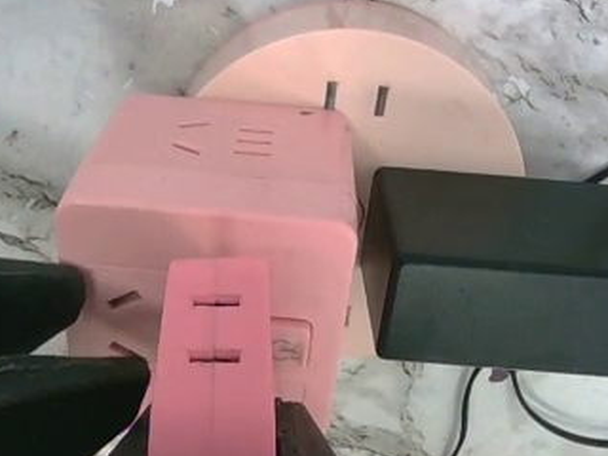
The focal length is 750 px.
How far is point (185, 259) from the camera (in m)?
0.138
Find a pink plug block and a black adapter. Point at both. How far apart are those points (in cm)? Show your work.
Pink plug block: at (190, 179), depth: about 15.1 cm
Black adapter: at (515, 274), depth: about 16.4 cm
Offset across the image: about 7.3 cm
Depth offset = 16.4 - 15.1 = 1.3 cm
Distance = sqrt(offset across the image^2 + depth offset^2) = sqrt(7.3^2 + 1.3^2) = 7.4 cm
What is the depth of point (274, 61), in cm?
18.4
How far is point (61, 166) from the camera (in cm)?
23.2
